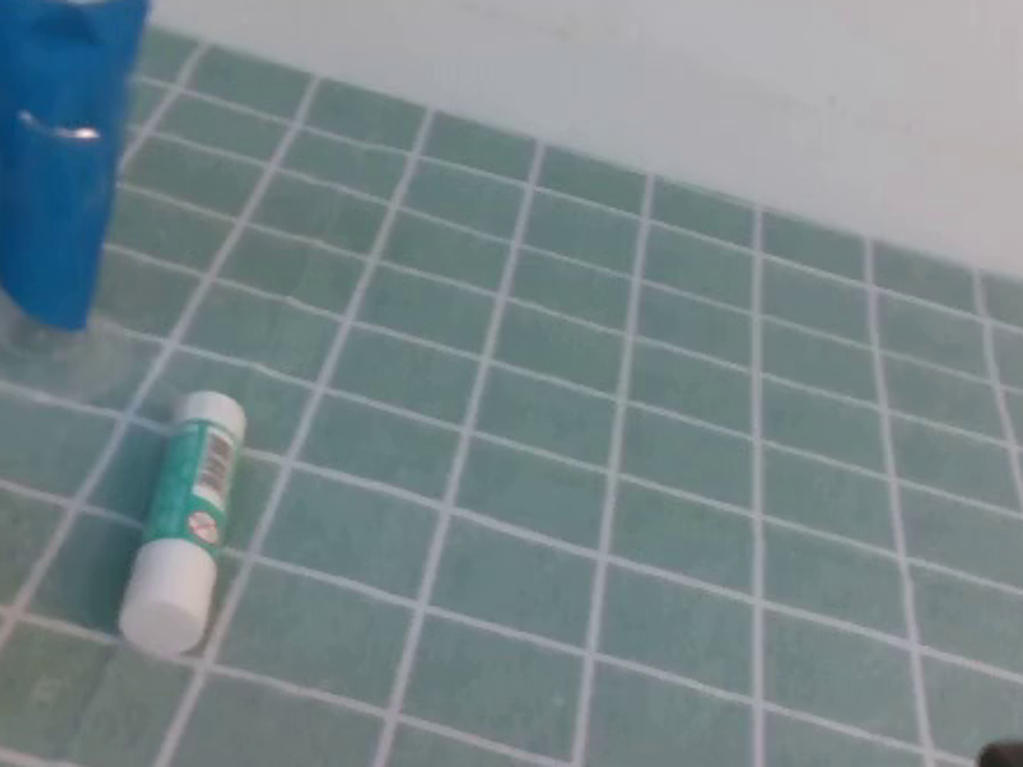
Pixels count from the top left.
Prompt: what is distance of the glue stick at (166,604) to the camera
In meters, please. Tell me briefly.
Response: From the lens, the glue stick at (166,604) is about 0.346 meters away.

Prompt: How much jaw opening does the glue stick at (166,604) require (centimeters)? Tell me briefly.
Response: The span of the glue stick at (166,604) from edge to edge is 1.9 centimeters.

